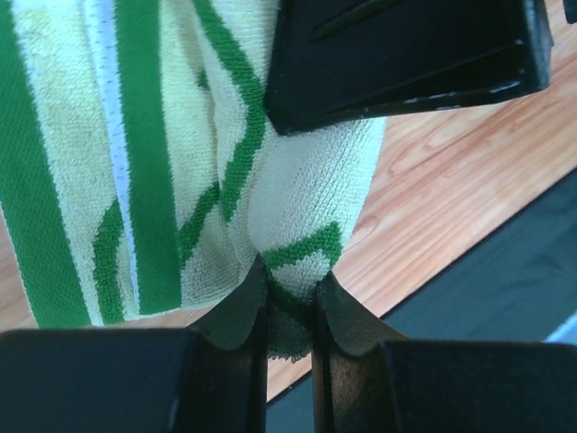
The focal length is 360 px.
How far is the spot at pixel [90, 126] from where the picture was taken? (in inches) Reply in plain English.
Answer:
The spot at pixel [90, 126] lies at roughly 4.5 inches from the camera.
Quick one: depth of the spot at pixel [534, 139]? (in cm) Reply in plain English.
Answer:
The spot at pixel [534, 139] appears at a camera distance of 20.9 centimeters.
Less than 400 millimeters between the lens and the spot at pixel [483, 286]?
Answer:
Yes
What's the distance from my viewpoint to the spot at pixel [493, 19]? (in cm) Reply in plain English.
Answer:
The spot at pixel [493, 19] sits 6.1 centimeters from the camera.
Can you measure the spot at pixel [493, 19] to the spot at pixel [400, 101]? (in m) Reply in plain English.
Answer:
As the crow flies, the spot at pixel [493, 19] to the spot at pixel [400, 101] is 0.025 meters.
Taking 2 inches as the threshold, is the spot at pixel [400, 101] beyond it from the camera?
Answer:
Yes
